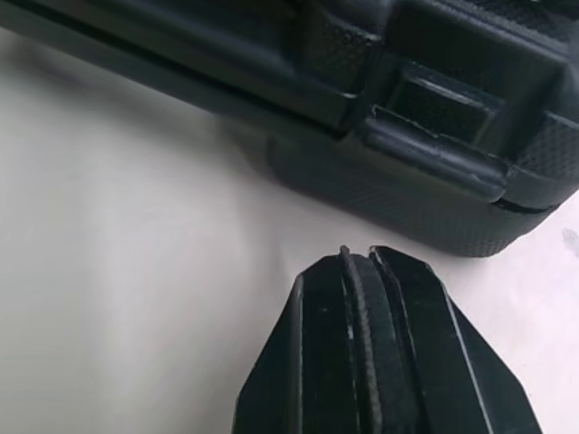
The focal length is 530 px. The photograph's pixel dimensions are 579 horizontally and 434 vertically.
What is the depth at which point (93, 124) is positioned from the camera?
12.2 centimetres

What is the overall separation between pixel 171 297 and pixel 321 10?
0.199ft

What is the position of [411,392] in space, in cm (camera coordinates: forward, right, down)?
(5.9, 1.4, 2.0)

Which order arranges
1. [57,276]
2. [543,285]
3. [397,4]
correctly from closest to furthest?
[397,4], [57,276], [543,285]

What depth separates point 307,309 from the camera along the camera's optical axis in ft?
0.230

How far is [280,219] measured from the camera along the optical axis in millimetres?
121

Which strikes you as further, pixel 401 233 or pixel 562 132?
pixel 401 233

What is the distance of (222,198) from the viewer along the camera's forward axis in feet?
0.394

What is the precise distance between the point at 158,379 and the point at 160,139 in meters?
0.054

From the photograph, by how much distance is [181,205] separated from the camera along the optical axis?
117mm

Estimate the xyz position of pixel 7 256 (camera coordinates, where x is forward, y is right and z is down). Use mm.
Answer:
(105, -54, 8)

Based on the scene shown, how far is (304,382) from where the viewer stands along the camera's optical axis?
61 mm

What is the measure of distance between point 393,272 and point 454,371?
0.018 m

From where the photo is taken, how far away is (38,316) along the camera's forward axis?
0.100m

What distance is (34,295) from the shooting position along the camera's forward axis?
10.2 centimetres

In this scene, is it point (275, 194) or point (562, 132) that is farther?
point (275, 194)

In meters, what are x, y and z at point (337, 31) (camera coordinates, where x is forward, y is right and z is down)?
(0.083, 0.008, -0.029)

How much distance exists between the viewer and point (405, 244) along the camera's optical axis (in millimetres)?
126

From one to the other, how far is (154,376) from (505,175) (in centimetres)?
7.4

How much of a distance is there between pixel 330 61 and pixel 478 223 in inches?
1.90

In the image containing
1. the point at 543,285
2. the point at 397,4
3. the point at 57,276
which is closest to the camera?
the point at 397,4

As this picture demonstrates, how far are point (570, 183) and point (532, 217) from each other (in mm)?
12

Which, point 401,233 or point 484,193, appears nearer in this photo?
point 484,193
